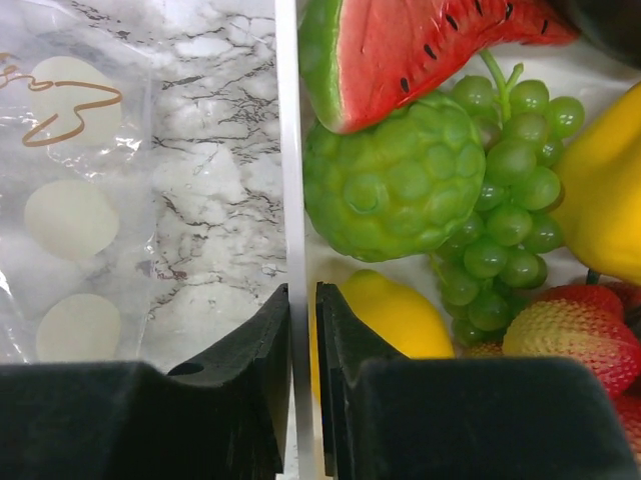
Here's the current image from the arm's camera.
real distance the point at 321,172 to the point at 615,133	13.3 centimetres
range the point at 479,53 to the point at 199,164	14.0 centimetres
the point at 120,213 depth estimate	19.0 centimetres
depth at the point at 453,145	13.2 centimetres
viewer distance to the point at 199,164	19.0 centimetres
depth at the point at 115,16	17.1 centimetres
